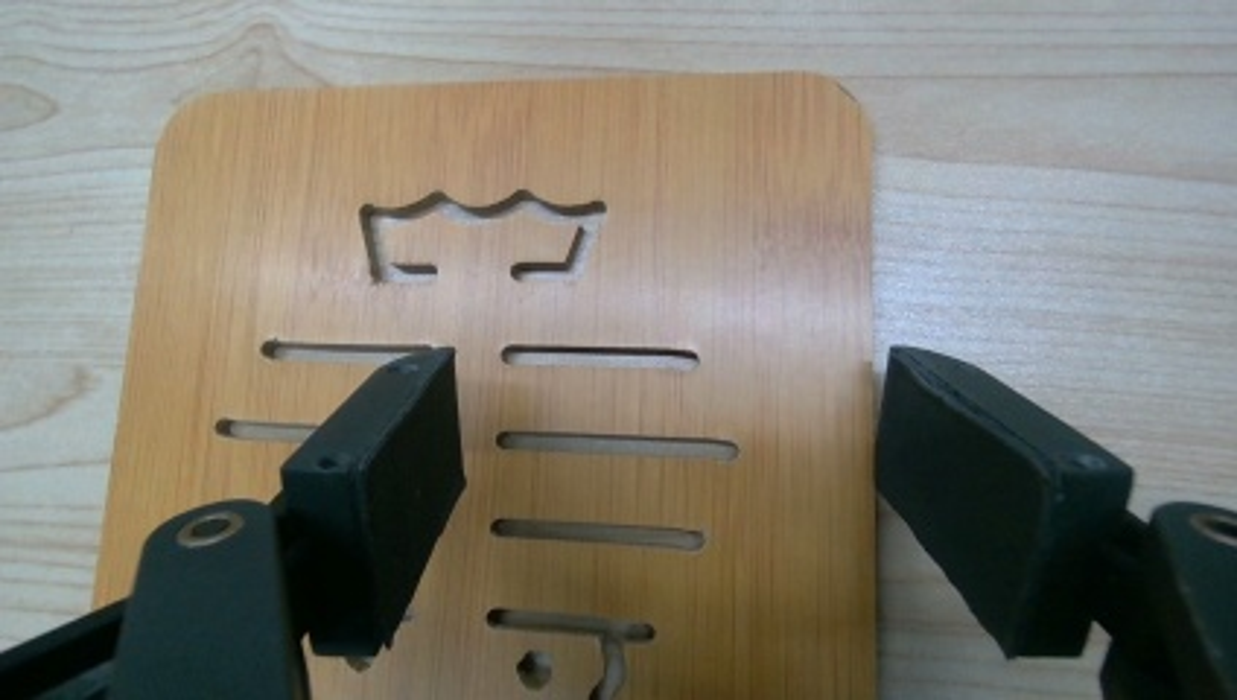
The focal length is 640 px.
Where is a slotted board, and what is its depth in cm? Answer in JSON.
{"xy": [710, 167], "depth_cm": 11.6}
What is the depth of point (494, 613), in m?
0.111
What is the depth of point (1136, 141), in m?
0.107
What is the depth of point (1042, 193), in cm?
10.8
